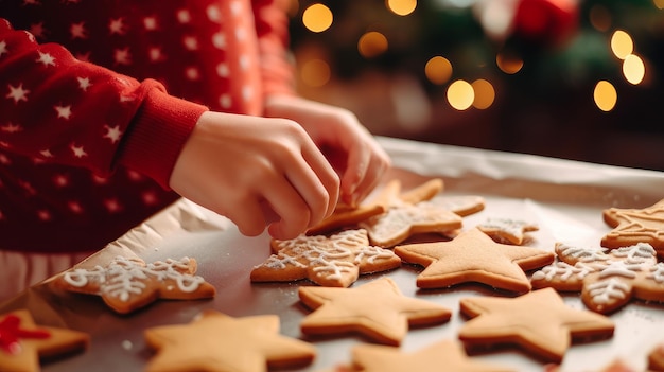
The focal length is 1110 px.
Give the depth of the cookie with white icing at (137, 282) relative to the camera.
about 21.8 in
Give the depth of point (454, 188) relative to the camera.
about 28.4 in
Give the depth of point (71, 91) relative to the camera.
about 22.1 in
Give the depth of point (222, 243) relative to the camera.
about 24.7 in
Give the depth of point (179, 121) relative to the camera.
about 22.1 in
